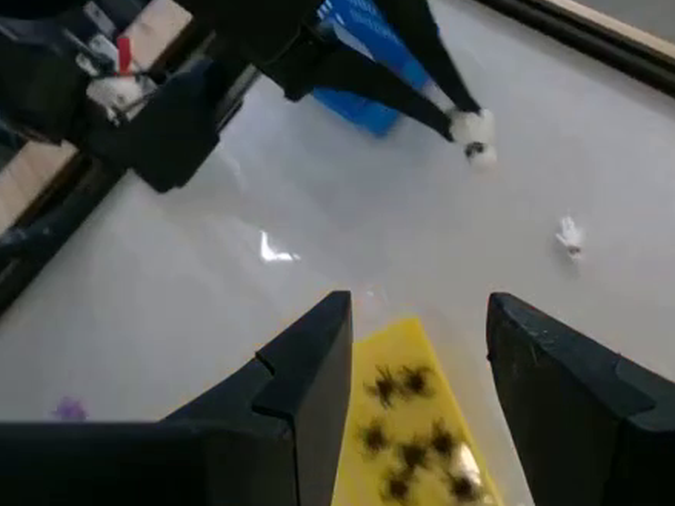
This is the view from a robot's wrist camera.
### In the wrist camera's image, what's the vertical gap between the black spider located at [385, 386] and the gripper's pointing direction? Tell me briefly.
Estimate: 19.9 centimetres down.

### which way to nudge the arm for the black spider located at [385, 386], left or right
Tell me briefly.
Left, I think.

### The black spider located at [385, 386] — how far ahead of the fingertips along the approach axis? Tell me briefly.
24.0 centimetres in the pointing direction.

